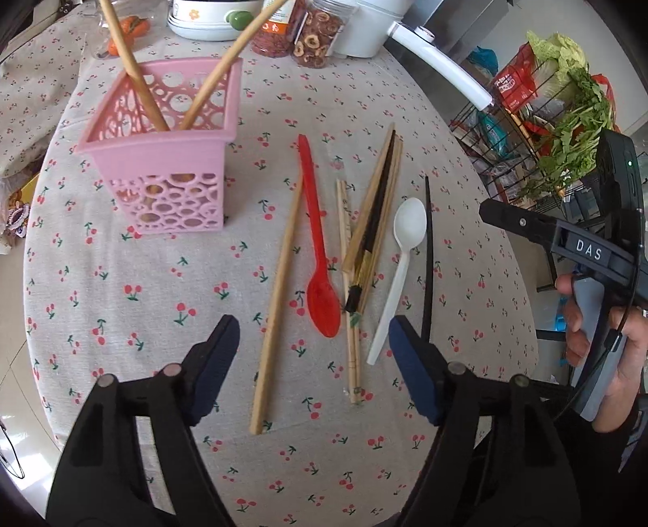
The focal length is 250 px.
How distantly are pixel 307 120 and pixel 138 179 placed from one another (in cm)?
19.7

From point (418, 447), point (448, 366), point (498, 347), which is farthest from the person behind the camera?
point (498, 347)

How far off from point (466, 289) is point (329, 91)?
29.5 centimetres

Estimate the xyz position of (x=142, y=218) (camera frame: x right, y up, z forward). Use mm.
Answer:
(-110, 24, 133)

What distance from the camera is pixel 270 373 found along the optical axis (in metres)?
0.151

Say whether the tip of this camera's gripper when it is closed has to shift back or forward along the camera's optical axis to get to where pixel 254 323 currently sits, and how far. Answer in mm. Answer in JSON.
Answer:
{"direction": "forward", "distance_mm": 31}

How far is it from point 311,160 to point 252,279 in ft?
0.400

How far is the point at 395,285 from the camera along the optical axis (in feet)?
0.669

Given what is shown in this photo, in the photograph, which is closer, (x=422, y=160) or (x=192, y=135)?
(x=192, y=135)

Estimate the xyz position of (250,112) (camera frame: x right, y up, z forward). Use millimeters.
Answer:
(-64, 146, 220)

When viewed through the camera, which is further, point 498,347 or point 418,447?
point 498,347

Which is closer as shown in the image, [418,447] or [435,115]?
[418,447]

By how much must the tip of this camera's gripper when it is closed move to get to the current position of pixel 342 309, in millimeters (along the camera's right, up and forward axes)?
(23, -6, 54)

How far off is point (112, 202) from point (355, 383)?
0.776 feet

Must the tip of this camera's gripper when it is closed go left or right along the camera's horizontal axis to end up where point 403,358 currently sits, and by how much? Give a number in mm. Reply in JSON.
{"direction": "right", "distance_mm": 37}

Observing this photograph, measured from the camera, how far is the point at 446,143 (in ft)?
1.083

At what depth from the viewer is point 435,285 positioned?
22.4cm

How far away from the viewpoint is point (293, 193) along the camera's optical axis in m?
0.206

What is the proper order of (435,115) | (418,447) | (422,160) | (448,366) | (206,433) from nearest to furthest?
(448,366) < (206,433) < (418,447) < (422,160) < (435,115)

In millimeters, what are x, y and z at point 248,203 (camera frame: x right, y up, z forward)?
(-51, 41, 190)

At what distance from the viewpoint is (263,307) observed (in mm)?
168

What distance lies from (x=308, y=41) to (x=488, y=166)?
1.445 ft

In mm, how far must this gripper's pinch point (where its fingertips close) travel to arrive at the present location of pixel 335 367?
63

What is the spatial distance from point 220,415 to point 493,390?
0.154m

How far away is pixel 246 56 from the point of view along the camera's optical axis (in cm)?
25.2

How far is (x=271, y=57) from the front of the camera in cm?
26.6

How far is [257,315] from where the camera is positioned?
16.4 cm
